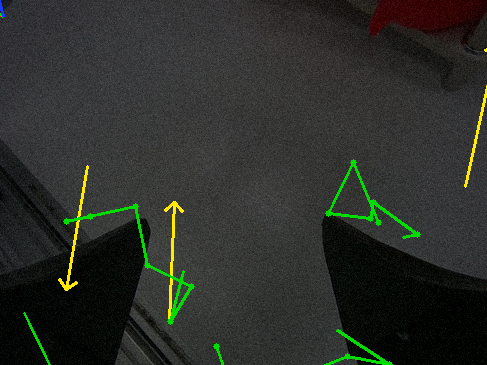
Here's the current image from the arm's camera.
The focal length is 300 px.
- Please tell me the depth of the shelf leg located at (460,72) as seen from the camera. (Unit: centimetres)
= 31.7
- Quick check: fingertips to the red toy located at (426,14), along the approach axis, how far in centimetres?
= 22.1
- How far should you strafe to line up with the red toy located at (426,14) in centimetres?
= right by 17.7
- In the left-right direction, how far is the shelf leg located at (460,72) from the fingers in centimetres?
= right by 23.6
